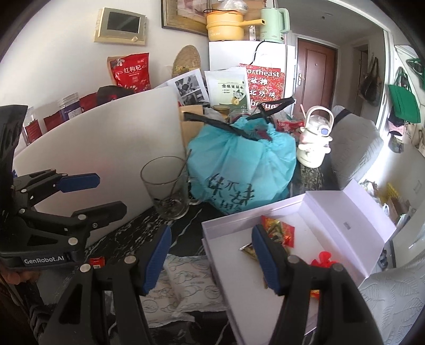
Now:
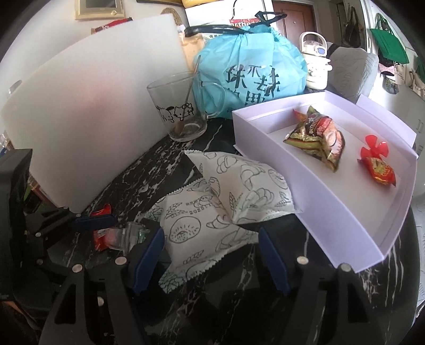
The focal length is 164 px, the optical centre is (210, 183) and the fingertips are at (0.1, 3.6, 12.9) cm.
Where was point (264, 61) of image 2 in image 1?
[243, 176]
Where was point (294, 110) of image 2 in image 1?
[263, 215]
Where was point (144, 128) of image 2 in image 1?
[136, 199]
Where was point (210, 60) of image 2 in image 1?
[198, 158]
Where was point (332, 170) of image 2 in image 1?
[264, 287]
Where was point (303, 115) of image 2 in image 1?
[270, 221]
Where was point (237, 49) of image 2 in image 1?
[224, 155]
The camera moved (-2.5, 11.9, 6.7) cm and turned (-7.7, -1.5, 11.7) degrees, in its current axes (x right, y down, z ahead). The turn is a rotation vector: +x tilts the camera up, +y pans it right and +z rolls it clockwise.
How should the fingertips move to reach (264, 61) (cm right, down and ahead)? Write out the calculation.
Match in image 1: (243, 176)
Lens distortion: too large to triangulate
Depth by eye ≈ 17.2 cm
Right of the camera ≈ 7.5 cm
Down from the camera ≈ -17.2 cm
Offset = (right, down, depth) - fingertips = (7.5, -17.2, 17.2) - (0.1, 3.6, 12.9) = (7.4, -20.8, 4.3) cm
Between the fingers? no
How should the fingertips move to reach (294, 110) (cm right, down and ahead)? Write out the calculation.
Match in image 1: (263, 215)
Lens distortion: too large to triangulate
Depth by eye ≈ 22.4 cm
Right of the camera ≈ 13.8 cm
Down from the camera ≈ -12.2 cm
Offset = (right, down, depth) - fingertips = (13.8, -12.2, 22.4) - (0.1, 3.6, 12.9) = (13.7, -15.8, 9.5) cm
Between the fingers? no
